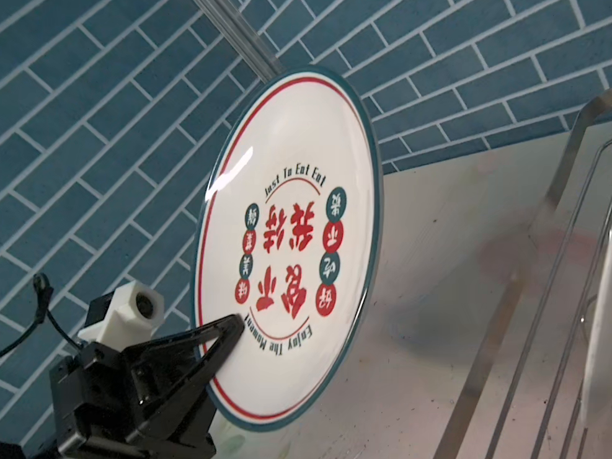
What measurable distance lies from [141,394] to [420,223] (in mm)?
414

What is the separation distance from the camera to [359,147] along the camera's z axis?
21.0cm

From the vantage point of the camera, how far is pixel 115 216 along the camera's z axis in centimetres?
69.8

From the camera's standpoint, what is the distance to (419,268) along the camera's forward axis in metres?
0.510

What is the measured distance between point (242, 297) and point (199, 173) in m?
0.484

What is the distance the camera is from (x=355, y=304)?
0.642 feet

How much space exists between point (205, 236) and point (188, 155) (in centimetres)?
43.7

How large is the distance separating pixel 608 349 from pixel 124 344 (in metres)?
0.329

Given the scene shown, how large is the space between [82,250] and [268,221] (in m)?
0.478

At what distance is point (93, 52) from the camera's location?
70.3 cm

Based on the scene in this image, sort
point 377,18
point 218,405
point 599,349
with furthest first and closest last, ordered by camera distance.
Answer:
point 377,18 → point 218,405 → point 599,349

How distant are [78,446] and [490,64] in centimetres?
54.2

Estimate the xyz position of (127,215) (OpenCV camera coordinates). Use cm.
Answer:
(-25.8, -1.4, 70.4)

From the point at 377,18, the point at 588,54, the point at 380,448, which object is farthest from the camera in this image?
the point at 377,18

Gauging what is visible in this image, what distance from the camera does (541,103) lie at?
505 millimetres

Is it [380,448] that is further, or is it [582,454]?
[380,448]

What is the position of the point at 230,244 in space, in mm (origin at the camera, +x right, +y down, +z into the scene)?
(-52, 13, 328)

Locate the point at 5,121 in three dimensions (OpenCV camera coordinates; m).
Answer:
(-0.377, -0.125, 0.651)

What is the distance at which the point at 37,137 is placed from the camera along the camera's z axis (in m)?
0.665

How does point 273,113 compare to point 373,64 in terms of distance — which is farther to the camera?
point 373,64

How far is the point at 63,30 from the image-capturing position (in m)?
0.688

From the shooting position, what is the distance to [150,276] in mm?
711

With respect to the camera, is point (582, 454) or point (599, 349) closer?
point (599, 349)
